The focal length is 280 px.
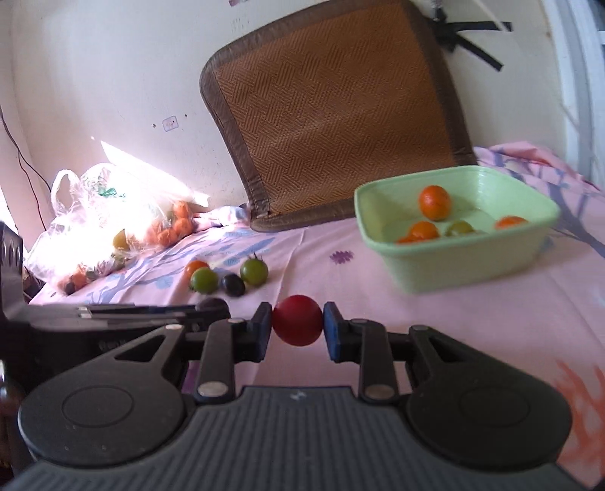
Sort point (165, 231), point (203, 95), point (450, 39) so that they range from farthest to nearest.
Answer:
point (165, 231), point (203, 95), point (450, 39)

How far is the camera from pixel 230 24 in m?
0.358

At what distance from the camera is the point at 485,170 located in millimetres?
268

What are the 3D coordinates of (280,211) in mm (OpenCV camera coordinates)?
(-28, -53, 474)

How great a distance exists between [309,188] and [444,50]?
1.092 ft

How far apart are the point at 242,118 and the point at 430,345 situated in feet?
1.479

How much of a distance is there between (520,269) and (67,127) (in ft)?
2.916

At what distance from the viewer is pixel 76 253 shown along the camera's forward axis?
46.0cm

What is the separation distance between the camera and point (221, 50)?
0.379 m

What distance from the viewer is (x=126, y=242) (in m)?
0.473

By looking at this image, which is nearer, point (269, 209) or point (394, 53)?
point (394, 53)

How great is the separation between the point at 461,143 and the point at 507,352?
0.356 metres

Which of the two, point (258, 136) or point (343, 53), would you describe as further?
point (258, 136)

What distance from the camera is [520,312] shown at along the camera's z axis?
0.149 m

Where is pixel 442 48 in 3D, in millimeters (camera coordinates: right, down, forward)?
(228, -305, 318)

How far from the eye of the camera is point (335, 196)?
441 millimetres

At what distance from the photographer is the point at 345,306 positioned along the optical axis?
22.0 centimetres

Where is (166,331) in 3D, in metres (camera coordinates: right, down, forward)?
(-0.043, 0.029, 0.083)

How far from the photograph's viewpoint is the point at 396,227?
31.3 centimetres

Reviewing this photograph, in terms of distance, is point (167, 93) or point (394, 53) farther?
point (167, 93)

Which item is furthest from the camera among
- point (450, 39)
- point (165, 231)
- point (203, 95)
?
point (165, 231)

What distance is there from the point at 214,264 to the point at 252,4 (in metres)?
0.422

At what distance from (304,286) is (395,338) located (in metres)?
0.176
